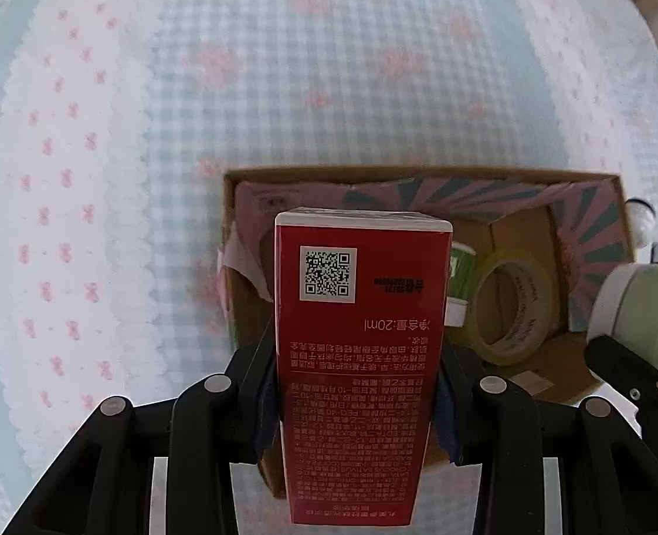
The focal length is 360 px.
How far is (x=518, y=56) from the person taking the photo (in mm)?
314

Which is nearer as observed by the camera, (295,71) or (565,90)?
(295,71)

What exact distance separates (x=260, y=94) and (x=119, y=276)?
176mm

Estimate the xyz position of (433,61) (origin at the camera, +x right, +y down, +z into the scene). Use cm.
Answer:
(9.8, -19.4, 29.1)

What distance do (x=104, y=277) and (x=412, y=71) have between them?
1.018 feet

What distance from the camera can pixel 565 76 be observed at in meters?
0.329

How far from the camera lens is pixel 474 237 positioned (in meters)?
0.284

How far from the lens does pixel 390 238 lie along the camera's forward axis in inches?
3.24

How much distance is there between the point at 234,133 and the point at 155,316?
5.79 inches

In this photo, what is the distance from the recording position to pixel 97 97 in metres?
0.228

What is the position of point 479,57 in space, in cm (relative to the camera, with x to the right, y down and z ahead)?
(15.3, -21.4, 30.3)

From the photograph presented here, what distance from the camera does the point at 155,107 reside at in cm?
24.0

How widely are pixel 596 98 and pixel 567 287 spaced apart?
271 mm

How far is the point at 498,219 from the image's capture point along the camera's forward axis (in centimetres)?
28.6

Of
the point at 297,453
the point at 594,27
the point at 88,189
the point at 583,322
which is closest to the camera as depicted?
the point at 297,453

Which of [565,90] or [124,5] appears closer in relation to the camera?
[124,5]

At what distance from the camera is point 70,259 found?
0.732ft

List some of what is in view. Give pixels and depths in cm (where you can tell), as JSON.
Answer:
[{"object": "red carton", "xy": [358, 372], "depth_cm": 8.9}, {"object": "green jar", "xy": [650, 319]}, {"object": "cardboard box", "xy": [600, 179], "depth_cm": 22.6}]
